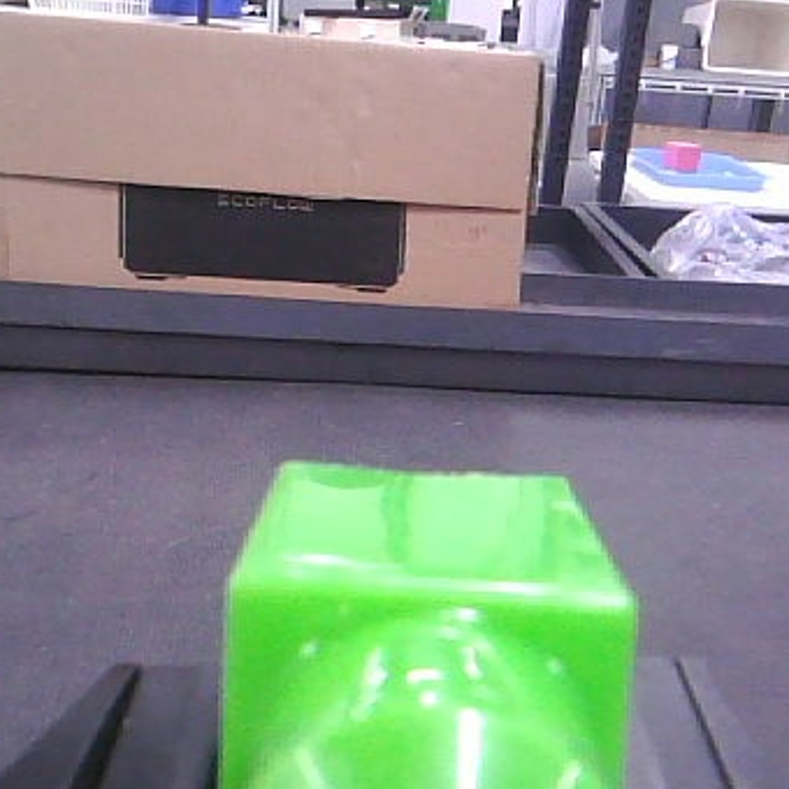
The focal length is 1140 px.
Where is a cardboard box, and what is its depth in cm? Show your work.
Location: (172, 158)
Endpoints: (243, 293), (261, 34)
Apparent size = sqrt((261 - 243)**2 + (293 - 34)**2) = 260 px
True size ~ 21.2 cm
Depth = focal length * true size / apparent size = 1140 * 21.2 / 260 = 93.0 cm
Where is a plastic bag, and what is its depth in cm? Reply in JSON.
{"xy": [715, 242], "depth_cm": 175.8}
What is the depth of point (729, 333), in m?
1.003
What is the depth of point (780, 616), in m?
0.705
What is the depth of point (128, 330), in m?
0.965
